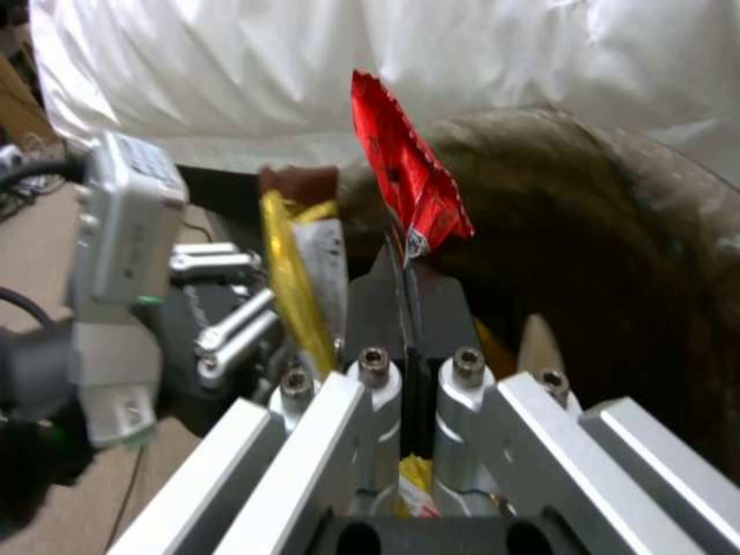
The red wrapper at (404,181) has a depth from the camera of 0.13m.
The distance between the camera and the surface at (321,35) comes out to 0.31m.
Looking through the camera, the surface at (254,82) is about 0.38m away.
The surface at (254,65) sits 0.37m from the camera.
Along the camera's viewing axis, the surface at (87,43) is 0.50m out.
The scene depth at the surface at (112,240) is 0.14m.
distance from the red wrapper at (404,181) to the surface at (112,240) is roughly 0.11m
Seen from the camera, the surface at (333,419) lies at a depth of 0.07m.
